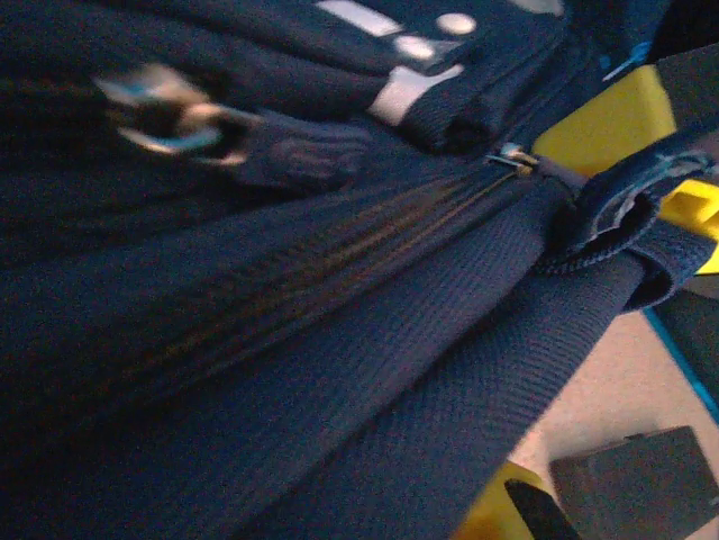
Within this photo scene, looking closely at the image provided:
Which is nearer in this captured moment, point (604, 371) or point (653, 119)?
point (653, 119)

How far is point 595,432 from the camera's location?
0.345m

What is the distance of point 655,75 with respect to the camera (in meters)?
0.120

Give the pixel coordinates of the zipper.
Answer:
[338,241]

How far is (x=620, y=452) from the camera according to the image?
30.5 centimetres

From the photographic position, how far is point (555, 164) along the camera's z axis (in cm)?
12.9

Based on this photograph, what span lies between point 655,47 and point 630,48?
35.3cm

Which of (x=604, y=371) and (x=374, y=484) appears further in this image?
(x=604, y=371)

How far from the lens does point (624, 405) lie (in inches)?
15.27

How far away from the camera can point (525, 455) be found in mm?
287

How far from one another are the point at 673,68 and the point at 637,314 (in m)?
0.446

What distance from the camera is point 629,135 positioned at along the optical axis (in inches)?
4.62

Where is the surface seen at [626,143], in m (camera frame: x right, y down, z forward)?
(0.072, -0.034, 0.117)

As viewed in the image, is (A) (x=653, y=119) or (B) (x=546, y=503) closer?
(B) (x=546, y=503)

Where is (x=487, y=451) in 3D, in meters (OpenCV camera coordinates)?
(0.019, 0.027, 0.065)

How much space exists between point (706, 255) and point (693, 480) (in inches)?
13.41

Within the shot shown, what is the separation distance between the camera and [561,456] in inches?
12.09

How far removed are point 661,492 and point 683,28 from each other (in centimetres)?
30.6
